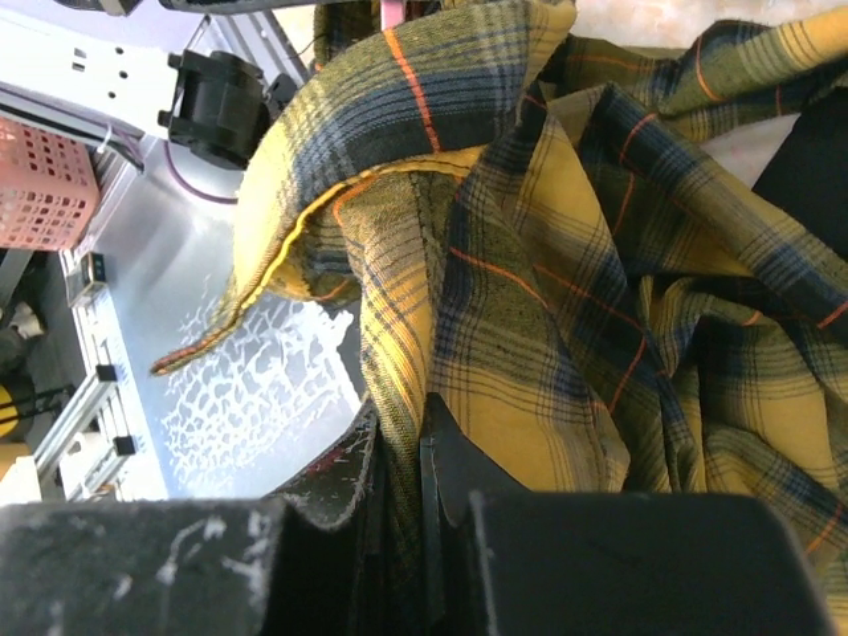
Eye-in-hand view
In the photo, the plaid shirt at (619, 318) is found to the right of the gripper.
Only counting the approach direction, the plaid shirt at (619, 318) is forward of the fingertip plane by 9 cm.
